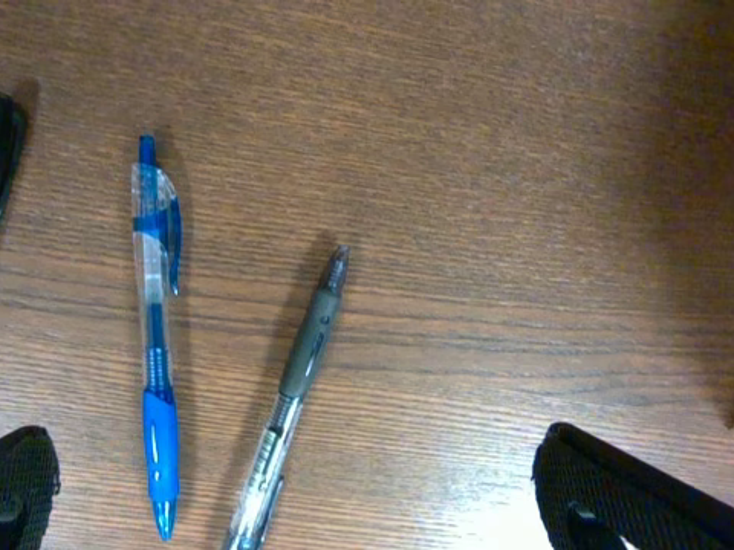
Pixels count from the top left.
Which gripper side, right or left, should face away from the blue pen seen at (x=158, y=237) for a sideways push, as the camera sees it?
Answer: right
If you cropped rows off the bottom of the photo one at a time, which of the grey pen seen at (x=263, y=486) or the blue pen seen at (x=158, y=237) would disappear first?
Answer: the grey pen
